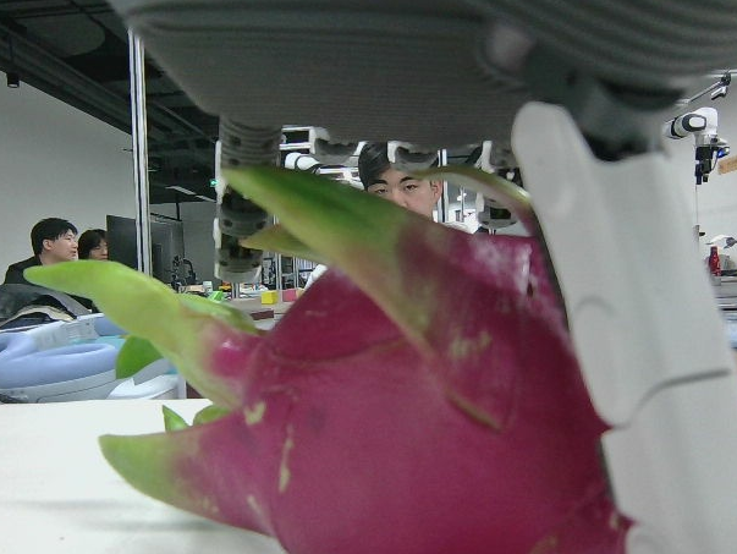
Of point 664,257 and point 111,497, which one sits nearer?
point 664,257

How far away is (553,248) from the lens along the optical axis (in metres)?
0.076

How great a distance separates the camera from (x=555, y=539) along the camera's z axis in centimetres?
9.8

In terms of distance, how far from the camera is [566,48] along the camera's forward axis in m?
0.068

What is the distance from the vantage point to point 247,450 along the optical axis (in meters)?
0.128

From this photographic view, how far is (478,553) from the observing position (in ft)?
0.340

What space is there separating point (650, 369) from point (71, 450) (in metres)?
0.306

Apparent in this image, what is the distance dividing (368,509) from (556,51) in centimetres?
8.7

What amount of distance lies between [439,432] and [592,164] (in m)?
0.056

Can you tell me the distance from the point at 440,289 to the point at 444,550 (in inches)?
1.93

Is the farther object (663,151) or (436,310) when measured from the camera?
(436,310)

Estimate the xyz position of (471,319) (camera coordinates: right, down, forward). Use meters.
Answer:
(0.019, 0.008, 0.104)

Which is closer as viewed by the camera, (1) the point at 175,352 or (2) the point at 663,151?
(2) the point at 663,151

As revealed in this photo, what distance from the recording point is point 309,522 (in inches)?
4.63

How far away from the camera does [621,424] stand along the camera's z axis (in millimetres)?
71

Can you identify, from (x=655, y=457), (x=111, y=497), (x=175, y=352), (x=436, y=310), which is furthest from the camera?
(x=111, y=497)

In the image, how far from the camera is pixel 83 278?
0.187 meters

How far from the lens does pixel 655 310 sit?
6.8 centimetres

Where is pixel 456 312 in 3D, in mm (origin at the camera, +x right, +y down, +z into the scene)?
(16, 7, 104)

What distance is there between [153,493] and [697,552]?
12.6 cm

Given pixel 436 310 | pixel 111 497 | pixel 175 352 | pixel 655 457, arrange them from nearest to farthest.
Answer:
pixel 655 457 < pixel 436 310 < pixel 175 352 < pixel 111 497

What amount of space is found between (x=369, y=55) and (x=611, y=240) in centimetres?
4.1

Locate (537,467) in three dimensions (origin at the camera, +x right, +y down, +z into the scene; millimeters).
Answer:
(29, 33, 98)
